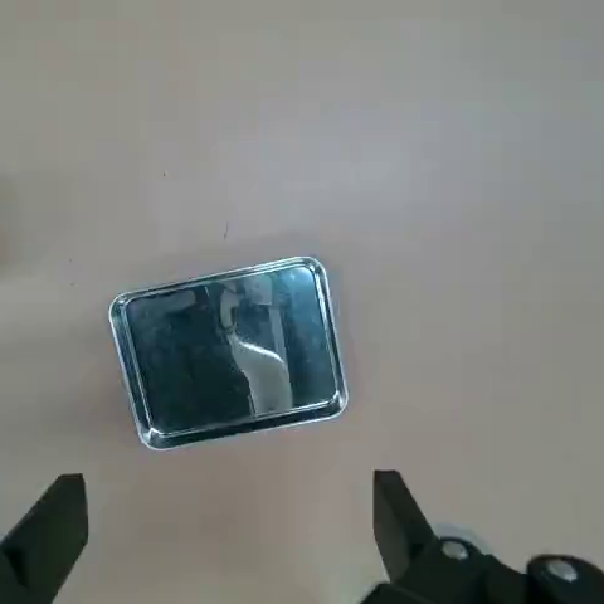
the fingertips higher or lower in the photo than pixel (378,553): Higher.
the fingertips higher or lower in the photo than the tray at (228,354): Lower.
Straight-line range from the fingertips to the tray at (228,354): 18 inches.
